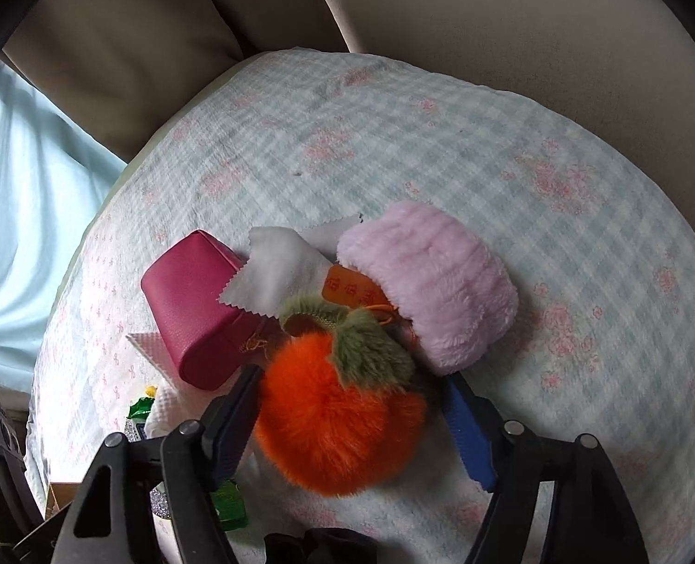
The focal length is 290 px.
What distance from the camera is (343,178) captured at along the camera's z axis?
190 mm

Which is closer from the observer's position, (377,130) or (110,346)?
(377,130)

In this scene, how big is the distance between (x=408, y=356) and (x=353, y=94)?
24.1cm

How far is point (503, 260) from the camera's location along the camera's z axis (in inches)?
5.29

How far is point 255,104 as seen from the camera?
0.282m

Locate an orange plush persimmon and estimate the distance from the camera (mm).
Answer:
(335, 419), 89 mm

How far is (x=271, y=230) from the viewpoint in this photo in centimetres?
16.3

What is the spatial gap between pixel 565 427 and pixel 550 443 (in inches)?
2.43

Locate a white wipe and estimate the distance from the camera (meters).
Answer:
(274, 276), 0.145 meters

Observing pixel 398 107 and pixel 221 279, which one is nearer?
pixel 221 279

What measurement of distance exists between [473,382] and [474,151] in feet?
0.464

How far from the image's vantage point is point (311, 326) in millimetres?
114

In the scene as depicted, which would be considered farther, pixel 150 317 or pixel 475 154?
pixel 150 317

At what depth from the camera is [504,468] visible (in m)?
0.054

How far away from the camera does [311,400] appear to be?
0.093 meters

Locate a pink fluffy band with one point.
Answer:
(432, 285)

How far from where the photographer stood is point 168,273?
0.165m

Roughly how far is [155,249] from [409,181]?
0.265 meters

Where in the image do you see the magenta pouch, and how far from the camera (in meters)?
(195,304), 0.144 meters

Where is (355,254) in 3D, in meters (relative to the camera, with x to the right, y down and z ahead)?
(0.003, -0.011, 0.118)

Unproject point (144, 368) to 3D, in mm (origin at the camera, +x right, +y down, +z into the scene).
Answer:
(-195, 80, 210)

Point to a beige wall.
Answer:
(533, 36)
